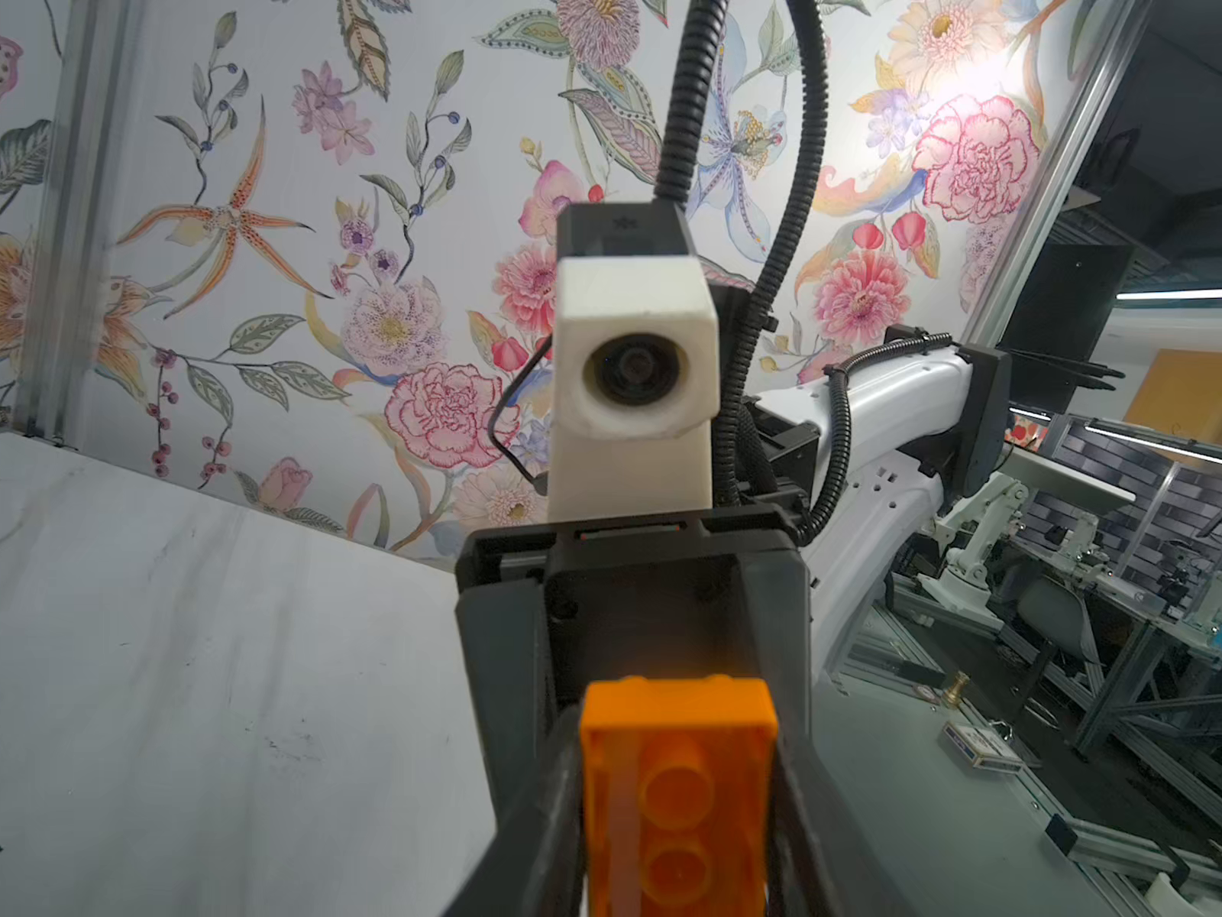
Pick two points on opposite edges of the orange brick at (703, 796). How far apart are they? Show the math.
Real span ≈ 2.8 cm
Opposite edges: (583, 796), (771, 796)
Apparent span = 771 − 583 = 188 px
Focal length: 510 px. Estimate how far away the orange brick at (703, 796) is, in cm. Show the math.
Depth = focal length × real span / apparent span = 510 × 2.8 / 188 = 7.6 cm
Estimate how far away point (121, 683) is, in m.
0.346
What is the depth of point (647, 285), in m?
0.091
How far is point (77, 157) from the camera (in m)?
0.537
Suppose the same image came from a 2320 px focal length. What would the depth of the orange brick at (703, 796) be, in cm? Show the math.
Depth = focal length × real span / apparent span = 2320 × 2.8 / 188 = 34.6 cm
